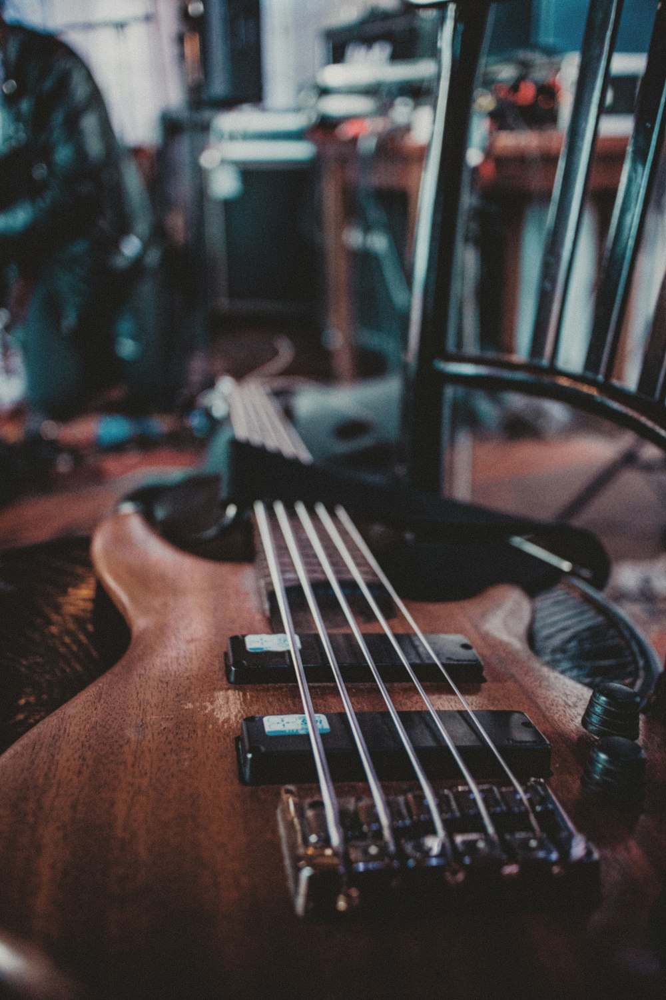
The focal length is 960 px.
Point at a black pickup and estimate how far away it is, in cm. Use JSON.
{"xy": [383, 745], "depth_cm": 33.4}
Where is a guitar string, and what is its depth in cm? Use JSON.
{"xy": [293, 641], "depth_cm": 40.0}
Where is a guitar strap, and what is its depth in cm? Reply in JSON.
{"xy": [424, 526], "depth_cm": 53.6}
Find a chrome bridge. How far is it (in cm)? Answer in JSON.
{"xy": [436, 857], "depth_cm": 28.4}
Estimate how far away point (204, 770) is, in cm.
32.6
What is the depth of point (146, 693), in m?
0.371
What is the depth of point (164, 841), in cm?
29.6
